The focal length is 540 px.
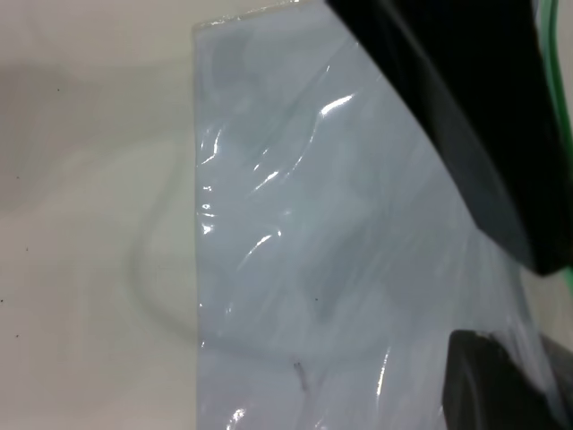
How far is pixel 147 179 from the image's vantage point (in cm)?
32.3

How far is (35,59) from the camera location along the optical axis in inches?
15.46

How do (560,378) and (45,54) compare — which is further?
(45,54)

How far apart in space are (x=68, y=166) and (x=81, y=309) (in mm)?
96

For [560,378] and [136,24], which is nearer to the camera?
[560,378]

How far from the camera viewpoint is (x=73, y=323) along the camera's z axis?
11.70 inches

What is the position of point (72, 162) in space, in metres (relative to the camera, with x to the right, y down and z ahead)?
(-0.131, -0.036, 0.344)

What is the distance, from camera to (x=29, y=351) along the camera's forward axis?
297 millimetres

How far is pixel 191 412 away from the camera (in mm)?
262

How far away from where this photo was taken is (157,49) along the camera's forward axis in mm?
363

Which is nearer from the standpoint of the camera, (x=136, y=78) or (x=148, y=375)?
(x=148, y=375)

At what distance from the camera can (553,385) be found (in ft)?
0.35

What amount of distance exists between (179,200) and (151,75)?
97mm

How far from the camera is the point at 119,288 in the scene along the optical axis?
0.978 ft

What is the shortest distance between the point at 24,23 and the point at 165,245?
0.761ft

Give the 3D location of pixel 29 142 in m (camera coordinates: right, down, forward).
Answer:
(-0.165, -0.050, 0.360)

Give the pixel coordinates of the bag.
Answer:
[341,270]

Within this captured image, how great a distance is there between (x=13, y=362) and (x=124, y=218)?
0.317 ft
